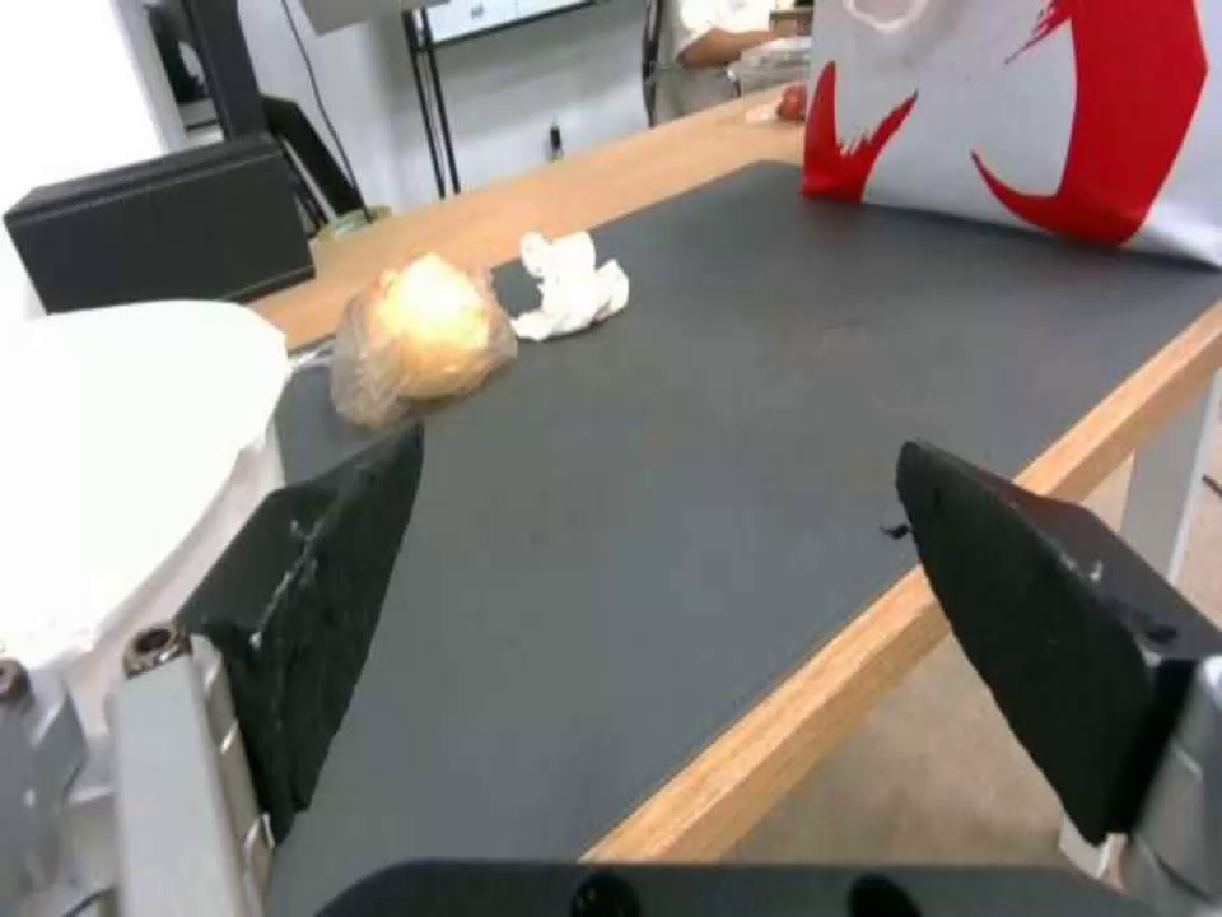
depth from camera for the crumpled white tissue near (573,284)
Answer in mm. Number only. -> 401
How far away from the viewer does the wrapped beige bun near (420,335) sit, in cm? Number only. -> 34.1
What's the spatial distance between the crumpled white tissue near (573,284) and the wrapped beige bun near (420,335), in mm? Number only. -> 106
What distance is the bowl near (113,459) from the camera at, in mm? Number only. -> 243
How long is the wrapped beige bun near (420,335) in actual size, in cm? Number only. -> 9.9
